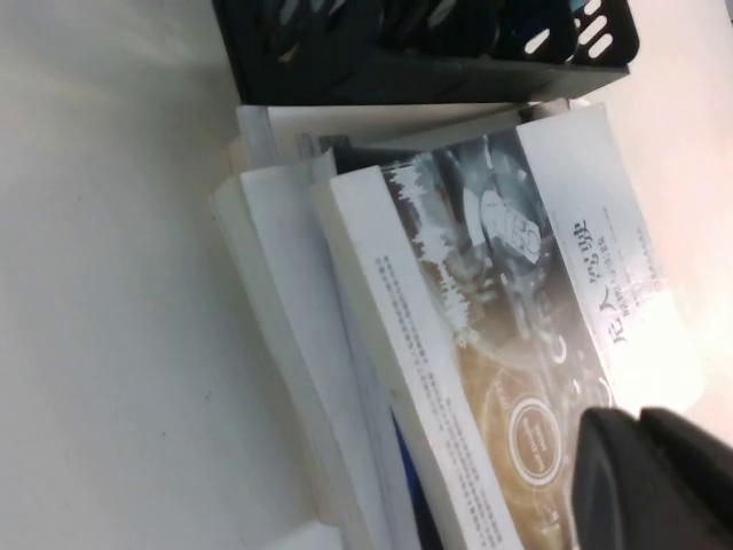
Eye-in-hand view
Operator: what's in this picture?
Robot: a pile of books lies on a pale surface next to a black plastic basket with slotted holes, with a dark gripper showing at the bottom right.
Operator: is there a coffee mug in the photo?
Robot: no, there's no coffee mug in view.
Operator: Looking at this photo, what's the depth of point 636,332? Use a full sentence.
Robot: The scene depth at point 636,332 is 396mm.
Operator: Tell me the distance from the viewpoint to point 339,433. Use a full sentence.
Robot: Point 339,433 lies at roughly 278mm from the camera.
